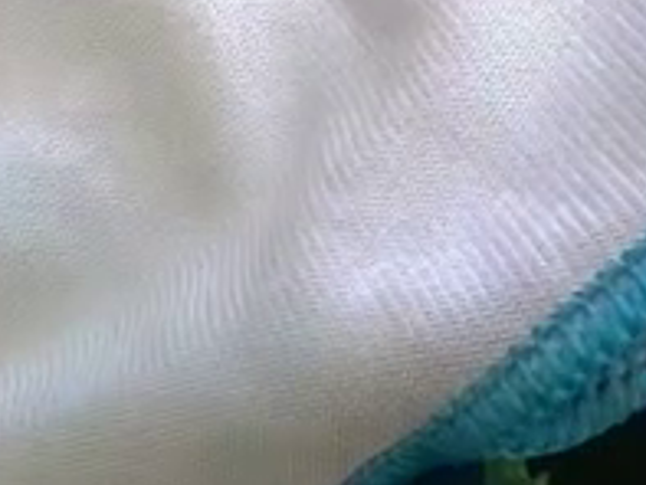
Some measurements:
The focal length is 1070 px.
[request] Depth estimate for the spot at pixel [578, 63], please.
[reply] 9.9cm.
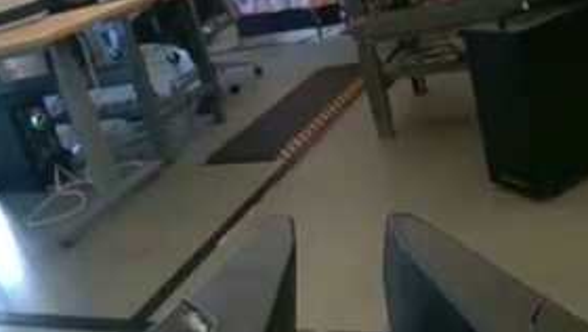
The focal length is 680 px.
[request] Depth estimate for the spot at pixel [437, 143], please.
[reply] 266.8cm.
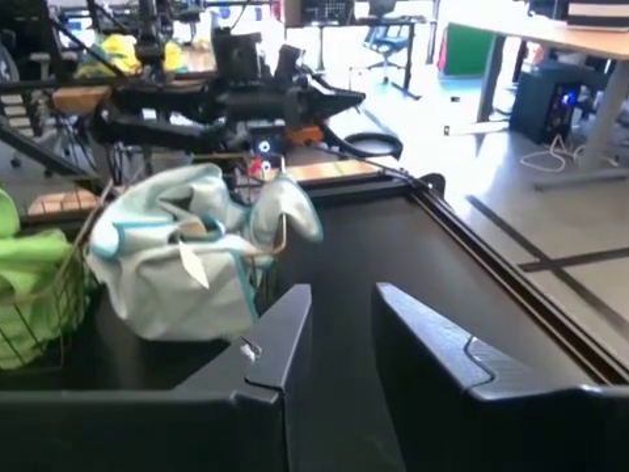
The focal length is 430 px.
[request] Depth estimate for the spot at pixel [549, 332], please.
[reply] 52.8cm.
